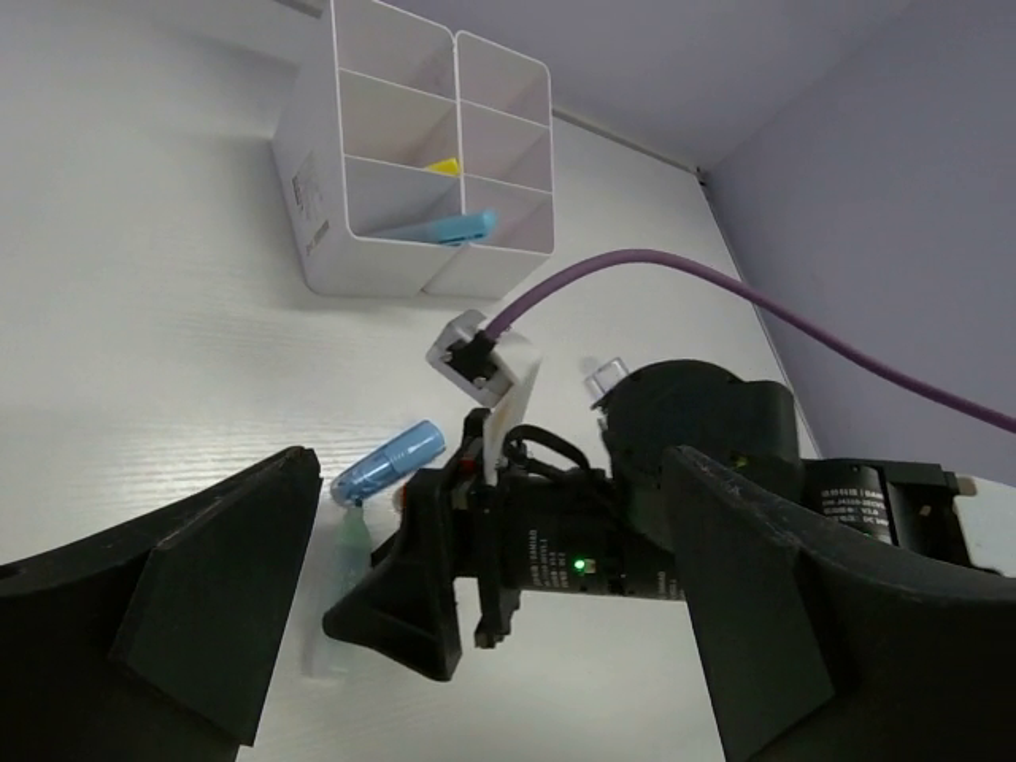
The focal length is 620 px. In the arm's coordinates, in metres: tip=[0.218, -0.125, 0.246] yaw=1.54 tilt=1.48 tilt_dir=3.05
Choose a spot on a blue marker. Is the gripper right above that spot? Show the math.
Blue marker: at (461, 229)
Spot straight below the gripper: (232, 632)
Error right in the picture ≈ 0.071 m
Error up in the picture ≈ 0.258 m
Picture right, in the arm's axes = (cos(yaw), sin(yaw)) = (cos(1.54), sin(1.54)) = (0.031, 1.000)
Picture up, in the arm's axes = (-sin(yaw), cos(yaw)) = (-1.000, 0.031)
Move = error right × picture right + error up × picture up = 0.071 × (0.031, 1.000) + 0.258 × (-1.000, 0.031) = (-0.256, 0.079) m
Target = tip + move = (0.218, -0.125) + (-0.256, 0.079) = (-0.038, -0.046) m
Distance to move = √((-0.256)² + 0.079²) = 0.268 m
Lined up (within 0.02 m)? 0.268 ≥ 0.02, so no
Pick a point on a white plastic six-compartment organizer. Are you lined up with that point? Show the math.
White plastic six-compartment organizer: at (397, 94)
Spot straight below the gripper: (232, 632)
Error right in the picture ≈ 0.004 m
Error up in the picture ≈ 0.329 m
Picture right, in the arm's axes = (cos(yaw), sin(yaw)) = (cos(1.54), sin(1.54)) = (0.031, 1.000)
Picture up, in the arm's axes = (-sin(yaw), cos(yaw)) = (-1.000, 0.031)
Move = error right × picture right + error up × picture up = 0.004 × (0.031, 1.000) + 0.329 × (-1.000, 0.031) = (-0.329, 0.014) m
Target = tip + move = (0.218, -0.125) + (-0.329, 0.014) = (-0.111, -0.111) m
Distance to move = √((-0.329)² + 0.014²) = 0.329 m
Lined up (within 0.02 m)? 0.329 ≥ 0.02, so no
